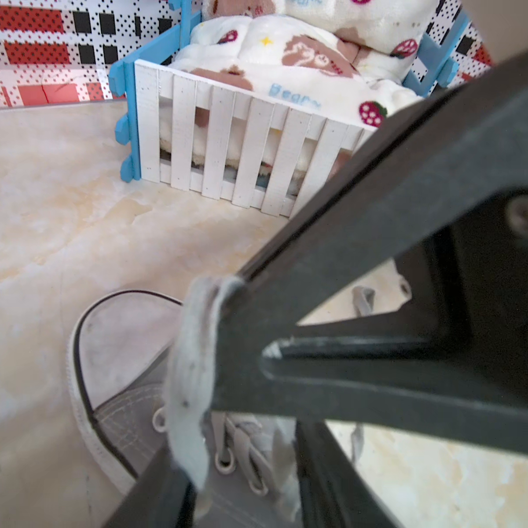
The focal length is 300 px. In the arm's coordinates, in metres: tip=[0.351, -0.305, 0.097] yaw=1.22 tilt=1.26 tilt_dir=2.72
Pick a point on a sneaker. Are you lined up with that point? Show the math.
Sneaker: pixel (125, 331)
Going straight down, the gripper lands at: (227, 463)
Error right in the image: about -0.056 m
Error up in the image: about 0.054 m
Image right, in the arm's axes = (cos(yaw), sin(yaw)) = (cos(1.22), sin(1.22)) = (0.344, 0.939)
Image up, in the arm's axes = (-sin(yaw), cos(yaw)) = (-0.939, 0.344)
Move = error right * image right + error up * image up = -0.056 * (0.344, 0.939) + 0.054 * (-0.939, 0.344) = (-0.070, -0.034) m
Goal = tip + move = (0.351, -0.305) + (-0.070, -0.034) = (0.281, -0.339) m
Distance to move = sqrt((-0.070)^2 + (-0.034)^2) = 0.078 m
Lined up (within 0.02 m)? 0.078 >= 0.02, so no
